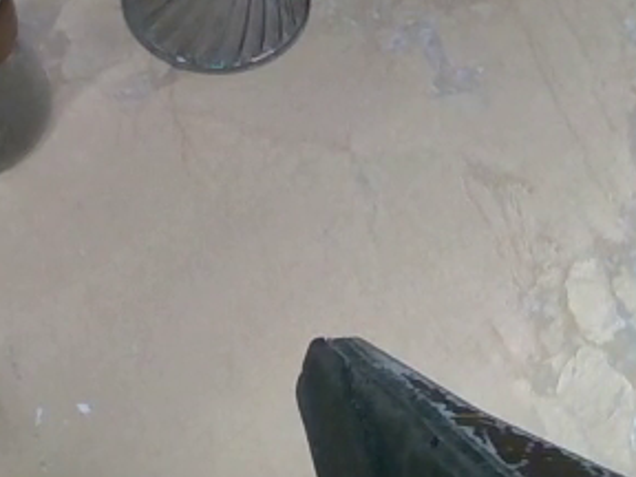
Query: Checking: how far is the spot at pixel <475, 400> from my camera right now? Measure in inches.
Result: 18.8 in
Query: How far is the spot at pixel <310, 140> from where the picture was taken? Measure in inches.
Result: 20.6 in
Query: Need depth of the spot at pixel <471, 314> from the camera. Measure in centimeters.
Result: 49.5 cm
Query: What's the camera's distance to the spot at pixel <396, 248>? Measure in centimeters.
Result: 50.4 cm
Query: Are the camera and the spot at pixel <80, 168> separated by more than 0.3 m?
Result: yes
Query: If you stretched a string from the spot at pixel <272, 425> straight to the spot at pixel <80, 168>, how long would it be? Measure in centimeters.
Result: 16.7 cm
